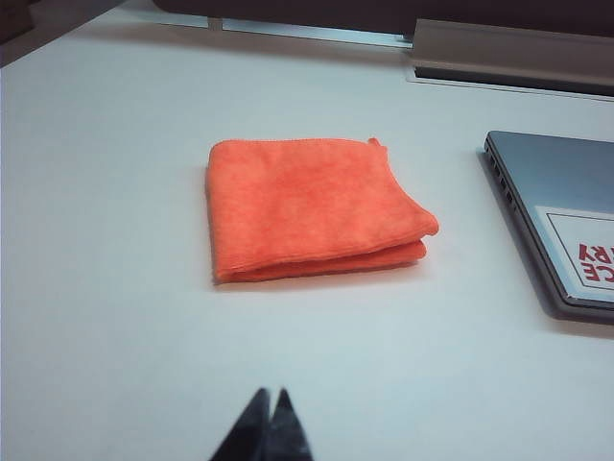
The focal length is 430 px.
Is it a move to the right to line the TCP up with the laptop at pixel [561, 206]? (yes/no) yes
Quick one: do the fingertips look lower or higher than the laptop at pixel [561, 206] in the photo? lower
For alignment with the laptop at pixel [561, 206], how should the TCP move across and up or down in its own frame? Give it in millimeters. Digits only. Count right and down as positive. (197, 67)
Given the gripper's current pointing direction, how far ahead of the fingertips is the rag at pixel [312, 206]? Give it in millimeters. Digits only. 221
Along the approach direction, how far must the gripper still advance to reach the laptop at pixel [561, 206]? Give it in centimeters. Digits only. 24.3
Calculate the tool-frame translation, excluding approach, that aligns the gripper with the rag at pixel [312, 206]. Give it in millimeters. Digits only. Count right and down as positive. (5, 57)
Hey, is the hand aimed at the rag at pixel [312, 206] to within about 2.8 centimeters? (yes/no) no
